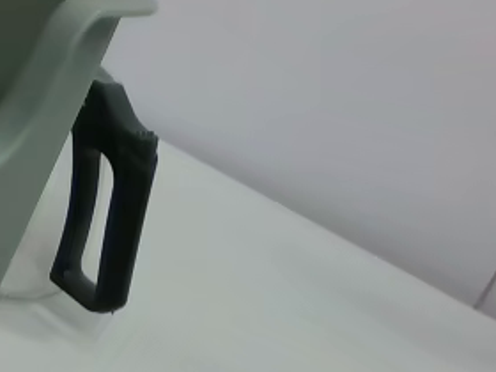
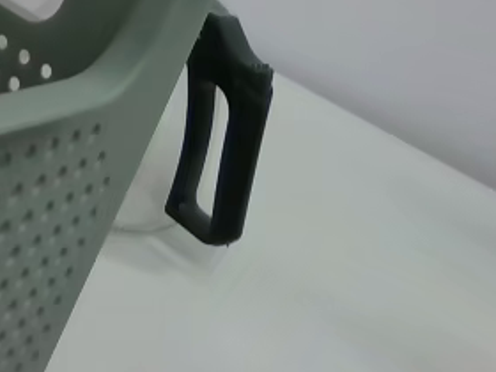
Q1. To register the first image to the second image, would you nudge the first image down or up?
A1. up

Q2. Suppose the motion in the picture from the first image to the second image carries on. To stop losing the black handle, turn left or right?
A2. right

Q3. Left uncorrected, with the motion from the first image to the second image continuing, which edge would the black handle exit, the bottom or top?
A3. top

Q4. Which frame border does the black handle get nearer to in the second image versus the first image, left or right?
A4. right

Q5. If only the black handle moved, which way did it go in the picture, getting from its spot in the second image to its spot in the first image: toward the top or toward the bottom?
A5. toward the bottom

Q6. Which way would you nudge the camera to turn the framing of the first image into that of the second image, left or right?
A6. left

